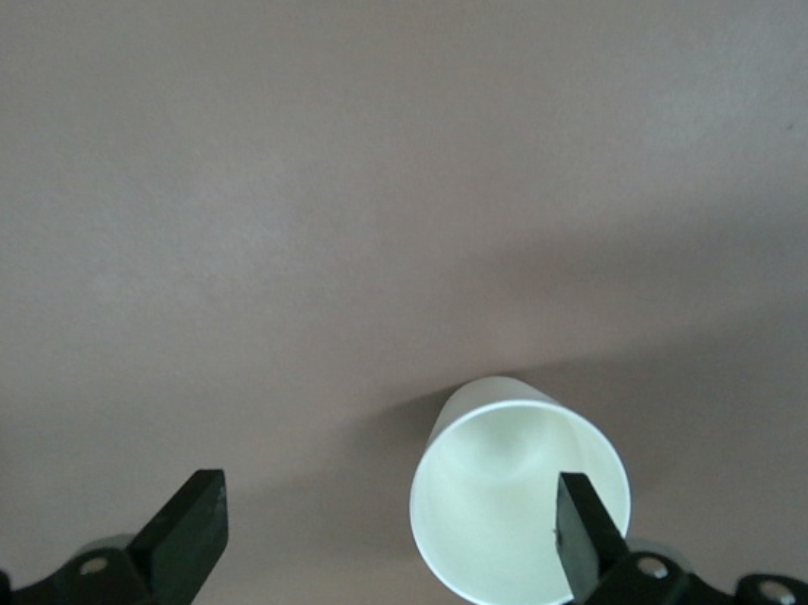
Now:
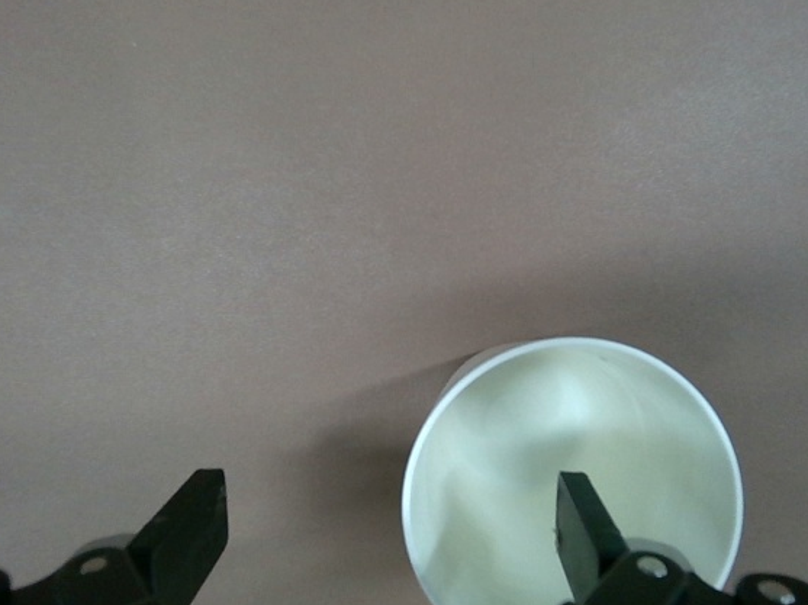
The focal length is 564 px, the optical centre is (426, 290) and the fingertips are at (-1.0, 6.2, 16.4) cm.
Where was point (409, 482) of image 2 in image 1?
[416, 495]
